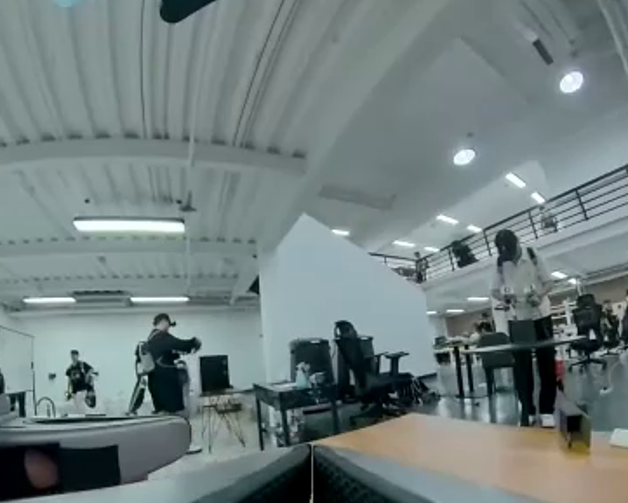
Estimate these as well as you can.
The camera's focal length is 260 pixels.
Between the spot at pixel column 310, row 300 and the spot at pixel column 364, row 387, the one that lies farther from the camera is the spot at pixel column 310, row 300.
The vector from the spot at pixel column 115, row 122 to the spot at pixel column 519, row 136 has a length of 7.38 m.
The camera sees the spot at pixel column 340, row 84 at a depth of 1.90 m.
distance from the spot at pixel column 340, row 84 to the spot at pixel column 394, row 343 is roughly 4.39 m
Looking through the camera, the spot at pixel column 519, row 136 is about 5.31 m away.
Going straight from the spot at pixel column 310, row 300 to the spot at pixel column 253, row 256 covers 1.15 m.
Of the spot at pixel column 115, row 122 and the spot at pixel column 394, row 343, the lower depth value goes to the spot at pixel column 115, row 122.
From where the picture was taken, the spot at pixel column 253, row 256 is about 4.17 m away.
